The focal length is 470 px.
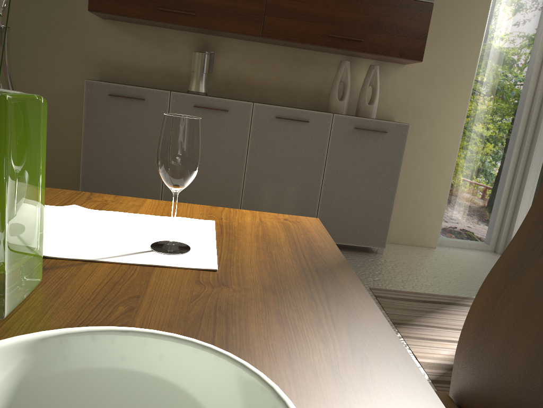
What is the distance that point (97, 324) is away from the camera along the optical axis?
1.81 feet

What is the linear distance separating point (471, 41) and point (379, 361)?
12.2 feet

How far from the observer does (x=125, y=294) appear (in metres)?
0.64

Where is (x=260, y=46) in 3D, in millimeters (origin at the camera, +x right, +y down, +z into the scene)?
(-82, -1191, 3561)

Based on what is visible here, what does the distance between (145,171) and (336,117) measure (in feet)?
4.68

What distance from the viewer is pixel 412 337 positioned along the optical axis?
2.37 meters

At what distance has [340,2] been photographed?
321 centimetres

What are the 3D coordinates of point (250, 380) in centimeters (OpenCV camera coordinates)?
(-1, 11, 30)

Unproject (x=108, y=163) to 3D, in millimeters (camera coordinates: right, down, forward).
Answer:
(-1154, -284, 3338)

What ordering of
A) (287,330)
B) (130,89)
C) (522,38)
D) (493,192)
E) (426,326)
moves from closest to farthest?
(287,330) → (426,326) → (130,89) → (522,38) → (493,192)

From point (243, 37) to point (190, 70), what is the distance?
486mm

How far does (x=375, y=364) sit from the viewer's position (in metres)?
0.55

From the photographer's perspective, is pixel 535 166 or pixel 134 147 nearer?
pixel 134 147

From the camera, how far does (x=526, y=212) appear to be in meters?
3.95

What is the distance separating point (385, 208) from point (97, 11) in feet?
8.03

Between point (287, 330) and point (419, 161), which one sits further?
point (419, 161)

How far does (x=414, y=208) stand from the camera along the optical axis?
3958 mm

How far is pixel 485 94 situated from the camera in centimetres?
390

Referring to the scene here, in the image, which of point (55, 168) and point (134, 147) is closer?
point (134, 147)

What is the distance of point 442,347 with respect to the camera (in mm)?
2301

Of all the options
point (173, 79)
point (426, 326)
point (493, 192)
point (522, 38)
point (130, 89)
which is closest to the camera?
point (426, 326)

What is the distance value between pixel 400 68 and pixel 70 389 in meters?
3.74

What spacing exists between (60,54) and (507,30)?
3.49 metres
